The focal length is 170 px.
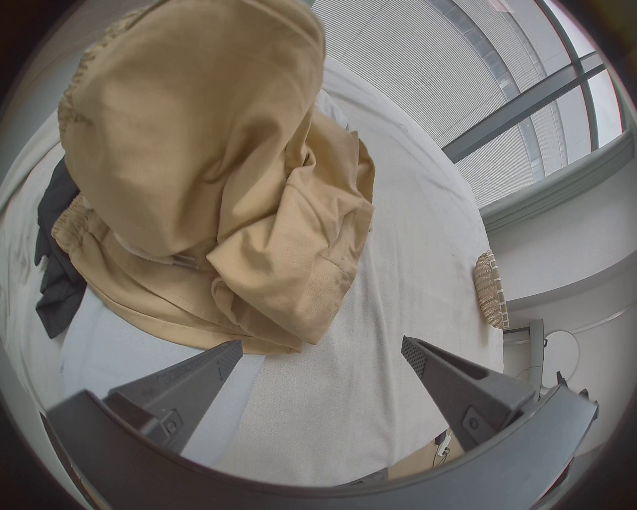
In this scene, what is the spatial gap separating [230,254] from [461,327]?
50.8 cm

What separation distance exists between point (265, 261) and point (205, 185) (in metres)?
0.05

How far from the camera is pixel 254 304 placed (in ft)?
0.33

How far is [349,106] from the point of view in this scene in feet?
1.23

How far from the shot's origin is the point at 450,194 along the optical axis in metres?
0.56

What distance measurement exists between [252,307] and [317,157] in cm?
13.7

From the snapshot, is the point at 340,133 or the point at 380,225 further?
the point at 380,225

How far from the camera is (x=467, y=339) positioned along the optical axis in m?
0.33

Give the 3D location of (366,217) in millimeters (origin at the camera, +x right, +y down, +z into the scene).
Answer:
(59, -45, 202)

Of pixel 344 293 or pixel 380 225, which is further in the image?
pixel 380 225

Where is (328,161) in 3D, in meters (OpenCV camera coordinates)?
(0.009, -0.085, 0.144)

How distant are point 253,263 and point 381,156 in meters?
0.39

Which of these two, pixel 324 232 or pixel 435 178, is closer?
pixel 324 232

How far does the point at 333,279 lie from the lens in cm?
15.0

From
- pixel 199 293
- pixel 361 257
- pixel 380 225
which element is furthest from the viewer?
pixel 380 225

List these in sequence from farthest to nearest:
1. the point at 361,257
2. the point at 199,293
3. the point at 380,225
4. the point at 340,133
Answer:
the point at 380,225
the point at 361,257
the point at 340,133
the point at 199,293

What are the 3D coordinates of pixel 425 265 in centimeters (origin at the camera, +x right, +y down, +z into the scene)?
(21.7, 2.0, 31.1)

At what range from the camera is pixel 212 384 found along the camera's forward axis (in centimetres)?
6.0

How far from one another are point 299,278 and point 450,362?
0.09 meters

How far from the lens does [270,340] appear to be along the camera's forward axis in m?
0.13

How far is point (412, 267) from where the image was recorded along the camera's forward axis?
0.29 m

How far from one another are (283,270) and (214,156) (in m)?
0.07

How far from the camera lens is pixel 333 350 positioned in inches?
6.74
